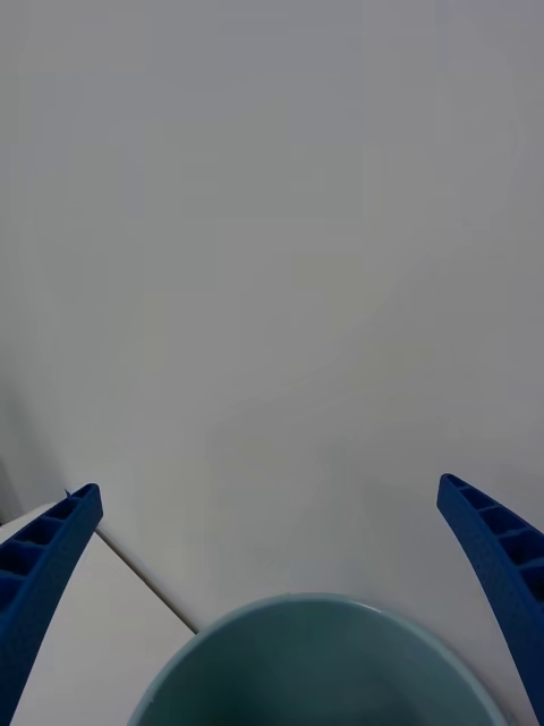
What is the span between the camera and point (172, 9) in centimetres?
22.7

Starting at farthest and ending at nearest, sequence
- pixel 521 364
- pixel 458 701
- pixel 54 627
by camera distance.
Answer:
pixel 54 627, pixel 458 701, pixel 521 364

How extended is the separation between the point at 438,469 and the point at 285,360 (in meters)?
0.10

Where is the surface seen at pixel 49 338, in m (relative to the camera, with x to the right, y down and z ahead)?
(-0.268, -0.034, 0.546)

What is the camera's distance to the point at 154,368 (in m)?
0.37

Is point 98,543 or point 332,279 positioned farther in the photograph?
point 98,543

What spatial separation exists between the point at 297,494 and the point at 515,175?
209mm

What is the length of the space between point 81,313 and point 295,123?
32.6cm

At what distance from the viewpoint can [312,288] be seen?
21.9 centimetres

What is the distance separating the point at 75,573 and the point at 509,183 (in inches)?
24.80

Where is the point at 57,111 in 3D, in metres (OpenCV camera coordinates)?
(-0.167, -0.203, 0.350)

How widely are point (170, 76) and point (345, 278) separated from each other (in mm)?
156

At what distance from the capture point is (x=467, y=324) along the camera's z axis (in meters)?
0.17

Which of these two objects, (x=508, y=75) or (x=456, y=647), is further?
(x=456, y=647)

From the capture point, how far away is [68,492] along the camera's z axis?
743 millimetres

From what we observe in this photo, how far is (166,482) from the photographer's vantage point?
1.404 ft

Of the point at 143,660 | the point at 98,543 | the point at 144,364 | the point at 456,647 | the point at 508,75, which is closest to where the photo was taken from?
the point at 508,75

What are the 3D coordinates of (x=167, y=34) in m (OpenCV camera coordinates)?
(-0.054, -0.178, 0.236)

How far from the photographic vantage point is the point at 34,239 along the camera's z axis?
0.48m

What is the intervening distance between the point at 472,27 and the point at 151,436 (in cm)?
37.1

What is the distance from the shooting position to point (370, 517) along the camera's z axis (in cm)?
24.2

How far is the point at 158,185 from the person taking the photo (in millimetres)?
284
